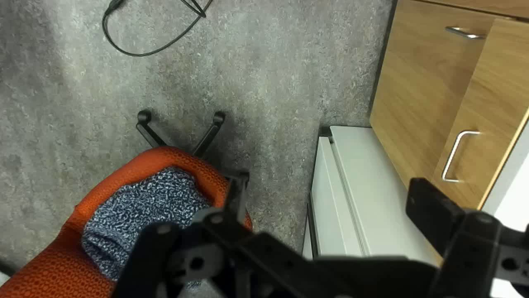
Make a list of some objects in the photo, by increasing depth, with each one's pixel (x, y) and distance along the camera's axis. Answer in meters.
wooden drawer cabinet: [451, 105], 0.636 m
white cabinet: [358, 197], 0.900 m
orange office chair: [63, 269], 0.936 m

